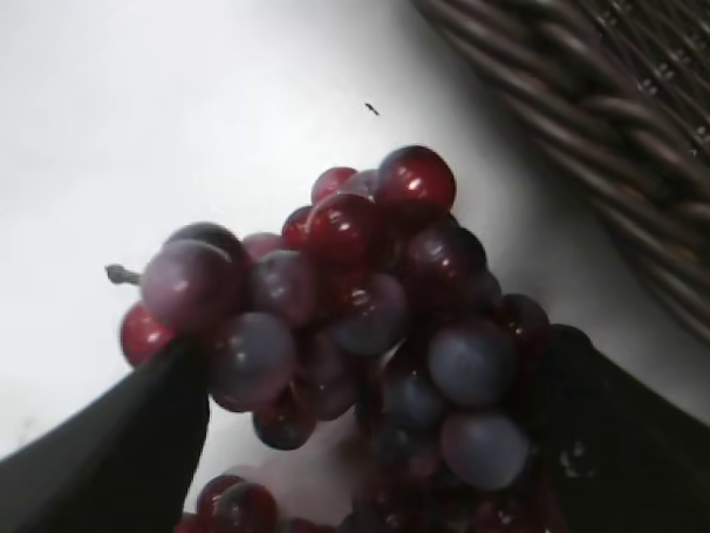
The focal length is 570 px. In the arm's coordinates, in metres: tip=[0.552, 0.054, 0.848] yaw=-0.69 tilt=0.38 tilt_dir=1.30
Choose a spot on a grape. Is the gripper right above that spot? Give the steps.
Grape: at (376, 271)
Spot straight below the gripper: (378, 367)
Offset right in the picture ≈ 0.001 m
Offset up in the picture ≈ 0.023 m
Picture right, in the arm's axes = (cos(yaw), sin(yaw)) = (cos(-0.69), sin(-0.69)) = (0.771, -0.637)
Picture up, in the arm's axes = (-sin(yaw), cos(yaw)) = (0.637, 0.771)
Move = offset right × picture right + offset up × picture up = 0.001 × (0.771, -0.637) + 0.023 × (0.637, 0.771) = (0.015, 0.017) m
Goal = tip + move = (0.552, 0.054) + (0.015, 0.017) = (0.567, 0.071) m
Length of the move = √(0.015² + 0.017²) = 0.023 m
Lined up (within 0.02 m)? 0.023 ≥ 0.02, so no
